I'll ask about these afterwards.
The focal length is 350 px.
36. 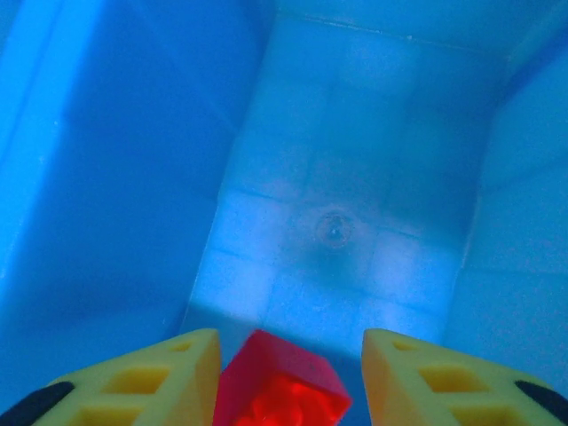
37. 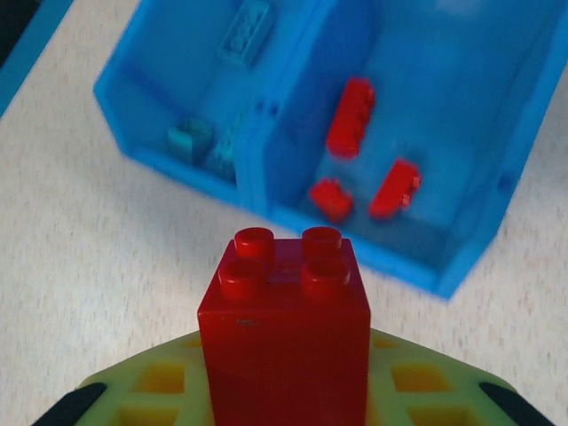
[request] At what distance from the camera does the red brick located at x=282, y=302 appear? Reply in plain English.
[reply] Relative to the camera, the red brick located at x=282, y=302 sits at a depth of 6.4 cm.
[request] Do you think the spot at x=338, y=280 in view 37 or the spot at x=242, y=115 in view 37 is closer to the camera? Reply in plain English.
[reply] Of the spot at x=338, y=280 in view 37 and the spot at x=242, y=115 in view 37, the shallower in depth is the spot at x=338, y=280 in view 37.
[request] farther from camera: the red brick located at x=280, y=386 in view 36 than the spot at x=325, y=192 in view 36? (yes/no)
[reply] no
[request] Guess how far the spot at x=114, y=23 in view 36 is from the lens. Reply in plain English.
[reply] The camera sees the spot at x=114, y=23 in view 36 at a depth of 8.6 cm.
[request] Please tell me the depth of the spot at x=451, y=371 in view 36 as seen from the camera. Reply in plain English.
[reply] The spot at x=451, y=371 in view 36 appears at a camera distance of 7.0 cm.
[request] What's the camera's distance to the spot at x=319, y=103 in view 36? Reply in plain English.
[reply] The camera sees the spot at x=319, y=103 in view 36 at a depth of 18.6 cm.
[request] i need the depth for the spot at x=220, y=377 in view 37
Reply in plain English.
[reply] Seen from the camera, the spot at x=220, y=377 in view 37 lies at a depth of 6.6 cm.
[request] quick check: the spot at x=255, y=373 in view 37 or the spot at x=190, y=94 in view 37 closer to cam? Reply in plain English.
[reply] Depth-wise, of the spot at x=255, y=373 in view 37 and the spot at x=190, y=94 in view 37, the nearer is the spot at x=255, y=373 in view 37.
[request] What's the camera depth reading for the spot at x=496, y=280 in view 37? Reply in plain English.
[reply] From where the picture was taken, the spot at x=496, y=280 in view 37 is about 26.7 cm away.
